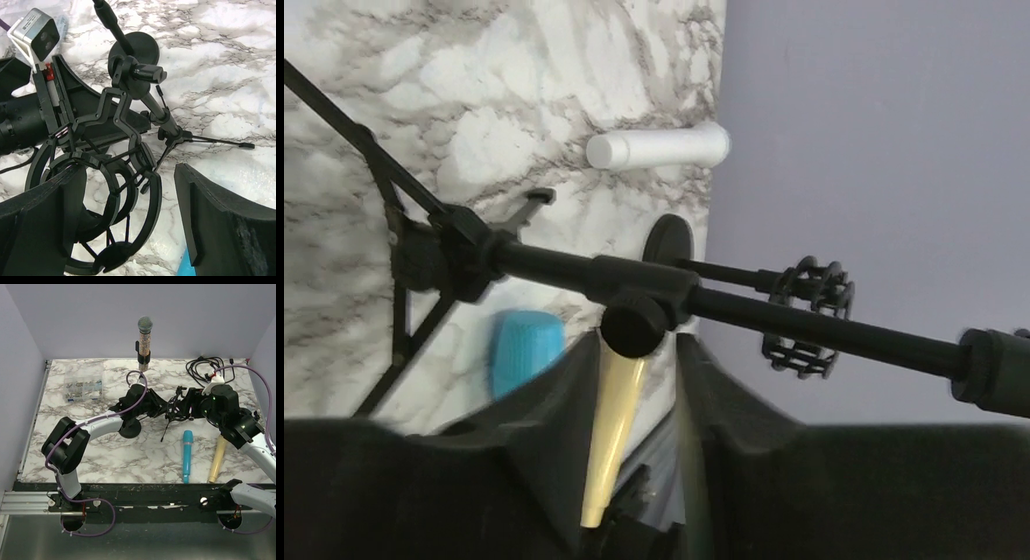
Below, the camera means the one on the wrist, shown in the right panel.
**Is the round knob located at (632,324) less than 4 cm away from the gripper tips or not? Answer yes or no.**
yes

